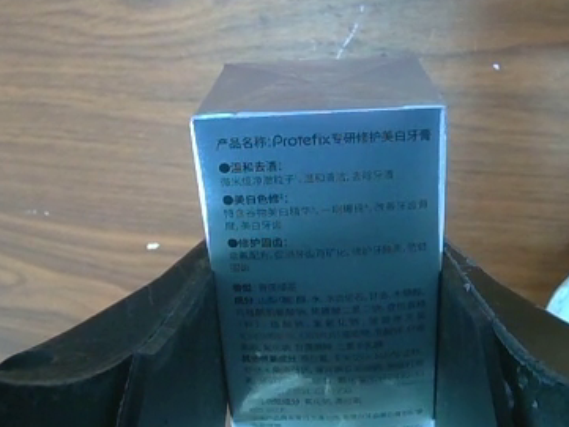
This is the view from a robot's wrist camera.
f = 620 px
| distance between the surface at (x=293, y=259) and the surface at (x=112, y=330) | 1.4 inches |
| the surface at (x=293, y=259) camera depth | 4.5 inches |
| distance from the surface at (x=357, y=114) to the surface at (x=22, y=40) | 10.0 inches |
| the surface at (x=180, y=337) z-depth | 3.7 inches |
| the surface at (x=357, y=114) depth (from camera) | 4.0 inches |
| camera-to-surface at (x=509, y=334) distance | 3.2 inches |
